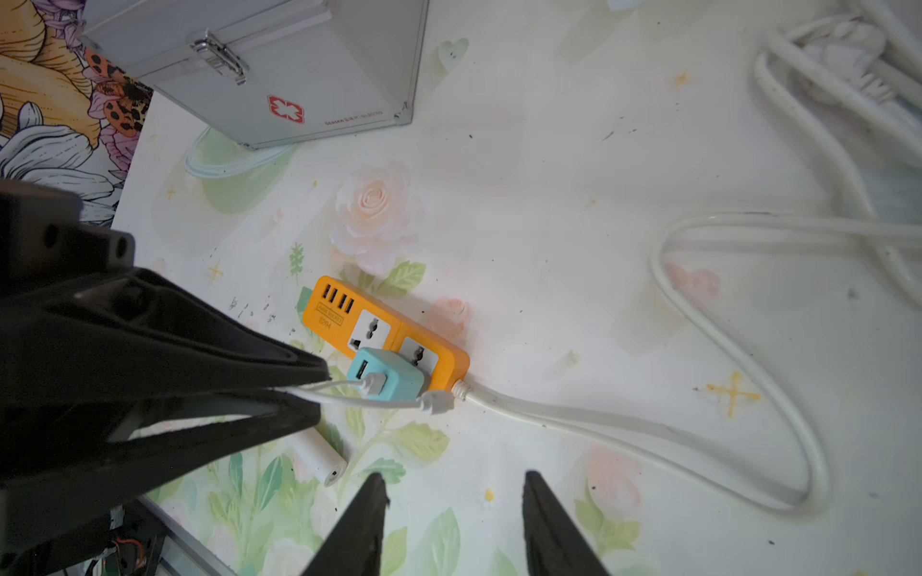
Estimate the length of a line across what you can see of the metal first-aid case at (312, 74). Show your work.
Physical size: about 28.0 cm
Opposite edges: (129, 74), (417, 74)
Size in pixels = 417 - 129 = 288 px
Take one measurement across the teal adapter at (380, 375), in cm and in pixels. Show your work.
Physical size: about 5.2 cm
Opposite edges: (352, 361), (419, 394)
Size in pixels = sqrt((419 - 352)^2 + (394 - 361)^2) = 75 px
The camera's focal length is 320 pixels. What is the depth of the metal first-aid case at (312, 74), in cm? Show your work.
Distance = focal length * physical size / size in pixels = 320 * 28.0 / 288 = 31.1 cm
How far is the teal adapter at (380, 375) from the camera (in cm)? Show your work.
Distance = focal length * physical size / size in pixels = 320 * 5.2 / 75 = 22.2 cm
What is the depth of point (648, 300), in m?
0.231
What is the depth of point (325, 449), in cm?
30.2
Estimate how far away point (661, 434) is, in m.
0.215
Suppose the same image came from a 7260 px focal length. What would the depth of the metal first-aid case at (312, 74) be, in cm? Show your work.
Distance = focal length * physical size / size in pixels = 7260 * 28.0 / 288 = 705.8 cm
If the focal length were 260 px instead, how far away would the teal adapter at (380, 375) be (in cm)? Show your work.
Distance = focal length * physical size / size in pixels = 260 * 5.2 / 75 = 18.0 cm
